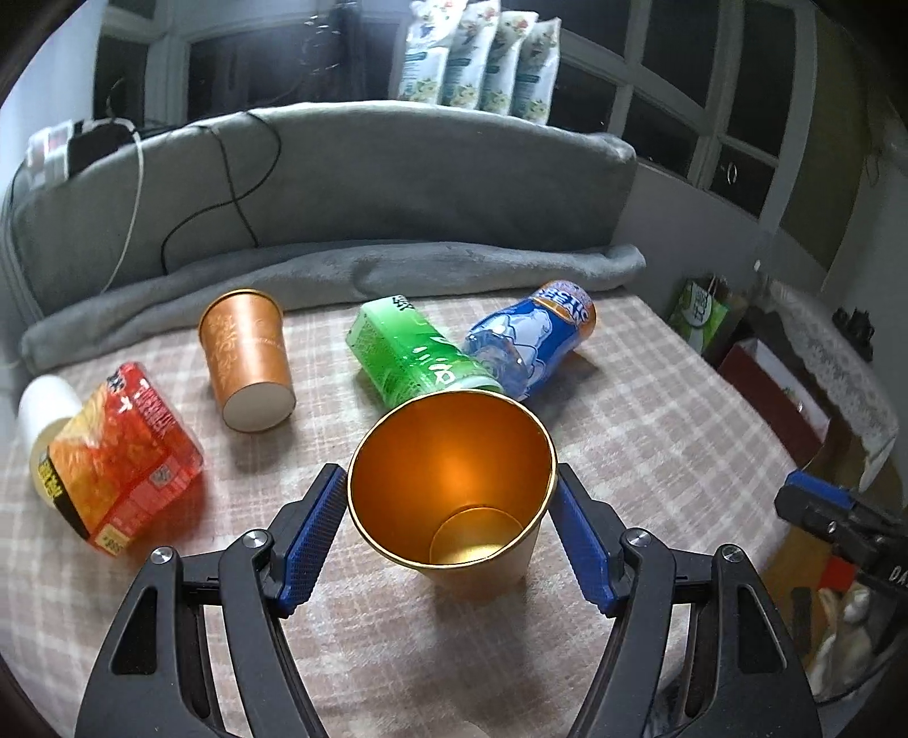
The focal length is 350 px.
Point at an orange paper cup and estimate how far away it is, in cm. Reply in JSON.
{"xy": [241, 329], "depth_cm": 20.4}
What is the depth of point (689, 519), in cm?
19.9
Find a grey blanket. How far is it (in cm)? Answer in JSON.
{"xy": [304, 275], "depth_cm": 30.3}
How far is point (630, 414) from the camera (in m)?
0.28
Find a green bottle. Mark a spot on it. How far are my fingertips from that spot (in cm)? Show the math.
Where the fingertips would meet: at (446, 468), depth ≈ 13.1 cm
Green bottle: at (408, 360), depth ≈ 20.6 cm
Ahead = object depth − fingertip depth = 20.6 − 13.1 = 7.5 cm
Right of the fingertips ≈ -2.3 cm
Down from the fingertips ≈ -4.5 cm
Distance = √(ahead² + right² + down²) = √(7.5² + (-2.3)² + (-4.5)²) = 9.0 cm
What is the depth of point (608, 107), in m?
1.00
